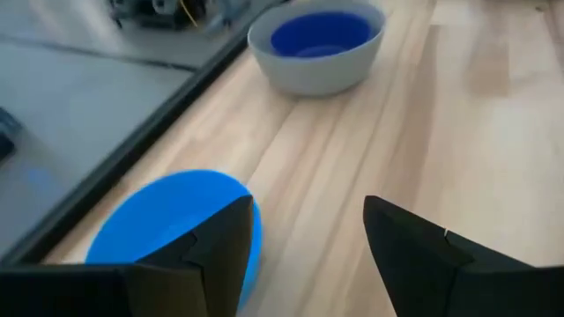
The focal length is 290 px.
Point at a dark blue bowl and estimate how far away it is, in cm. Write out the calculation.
Location: (322, 33)
Endpoints: (270, 42), (371, 26)
Span in the image = sqrt((371 - 270)^2 + (42 - 26)^2) = 102 px
True span: about 12.3 cm
Distance from the camera = focal length * true span / span in the image = 290 * 12.3 / 102 = 35.0 cm
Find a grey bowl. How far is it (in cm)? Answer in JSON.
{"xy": [310, 75], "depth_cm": 30.3}
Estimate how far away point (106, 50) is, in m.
2.647
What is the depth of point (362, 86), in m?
0.337
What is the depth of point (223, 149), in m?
0.301
